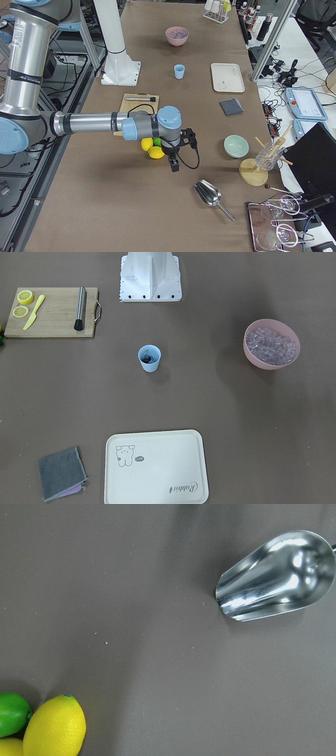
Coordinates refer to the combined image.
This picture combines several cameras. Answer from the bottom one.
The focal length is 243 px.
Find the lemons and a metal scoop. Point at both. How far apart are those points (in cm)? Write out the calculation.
Lemons: pixel (54, 728), depth ≈ 27.2 cm
Metal scoop: pixel (273, 577), depth ≈ 31.8 cm
Difference in the image plane ≈ 32.0 cm
Depth difference = 31.8 - 27.2 = 4.6 cm
Total distance = √(difference in the image plane² + depth difference²) = √(32.0² + 4.6²) = 32.3 cm
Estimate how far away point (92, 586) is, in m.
0.332
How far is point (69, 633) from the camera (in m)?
0.330
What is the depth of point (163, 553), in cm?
33.8
